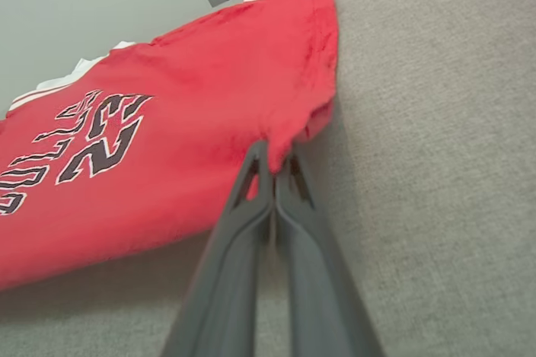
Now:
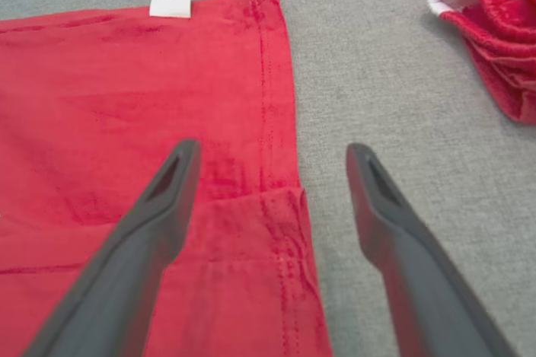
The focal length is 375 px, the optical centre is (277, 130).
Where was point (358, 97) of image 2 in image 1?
[451, 42]
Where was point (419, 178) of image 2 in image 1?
[528, 84]
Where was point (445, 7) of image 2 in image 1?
out of view
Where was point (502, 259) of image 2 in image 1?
out of view
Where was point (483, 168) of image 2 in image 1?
out of view
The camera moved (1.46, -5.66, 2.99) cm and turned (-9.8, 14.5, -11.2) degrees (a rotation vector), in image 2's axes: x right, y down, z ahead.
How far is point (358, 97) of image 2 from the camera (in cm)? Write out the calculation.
Match in image 1: (451, 42)
Lens distortion: small
With the camera's turn undone = (451, 42) rotated by (9.8, -14.5, 11.2) degrees = (370, 8)
Shift in y = 8 - 97 = -89 px
Pixels from centre = 8 - 130 = -122 px
Depth = (focal length × move down - pixels from centre × move ahead) / shift = (375 × (-5.66) - (-122) × 2.99) / (-89) = (-2122.5 - (-364.78)) / (-89) = -1757.72 / (-89) = 19.7 cm
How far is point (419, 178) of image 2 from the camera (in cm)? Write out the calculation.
Match in image 1: (528, 84)
Lens distortion: small
With the camera's turn undone = (528, 84) rotated by (9.8, -14.5, 11.2) degrees = (422, 64)
Shift in y = 64 - 178 = -114 px
Pixels from centre = 64 - 130 = -66 px
Depth = (focal length × move down - pixels from centre × move ahead) / shift = (375 × (-5.66) - (-66) × 2.99) / (-114) = (-2122.5 - (-197.34)) / (-114) = -1925.16 / (-114) = 16.9 cm
